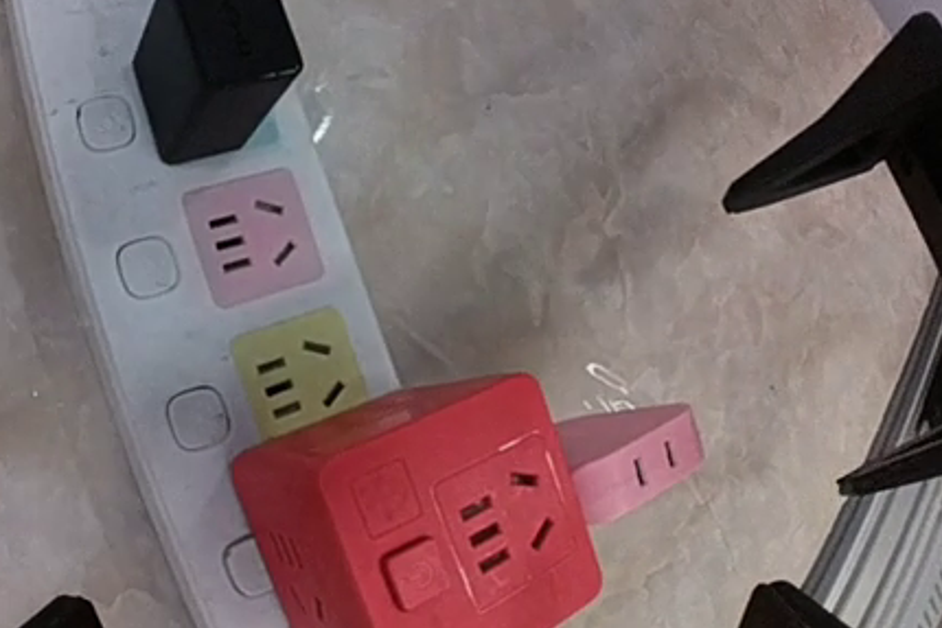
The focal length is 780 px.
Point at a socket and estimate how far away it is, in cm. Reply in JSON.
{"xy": [301, 370], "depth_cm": 20.9}
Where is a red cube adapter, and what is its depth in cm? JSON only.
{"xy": [417, 519], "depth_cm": 15.1}
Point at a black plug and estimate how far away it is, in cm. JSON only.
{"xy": [217, 60], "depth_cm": 16.5}
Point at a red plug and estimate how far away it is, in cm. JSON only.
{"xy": [632, 454], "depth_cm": 18.5}
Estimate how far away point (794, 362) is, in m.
0.356
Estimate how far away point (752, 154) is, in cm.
37.7
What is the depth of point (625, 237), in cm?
31.8
